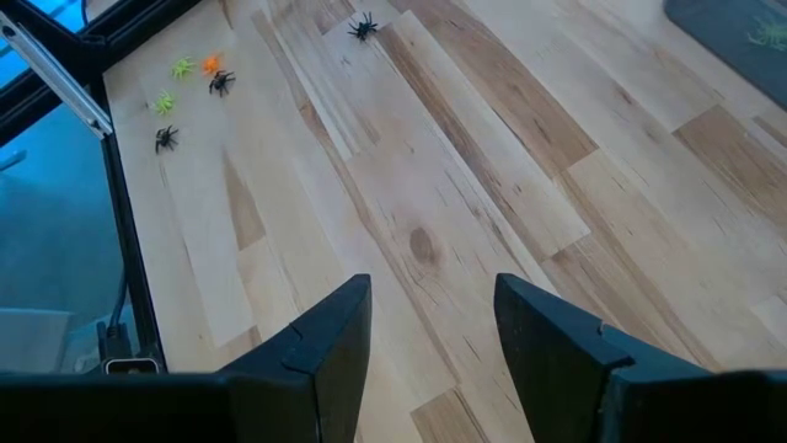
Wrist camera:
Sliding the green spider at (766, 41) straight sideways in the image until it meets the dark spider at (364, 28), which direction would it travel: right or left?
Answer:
Left.
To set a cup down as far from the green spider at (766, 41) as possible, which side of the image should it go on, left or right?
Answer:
Left.
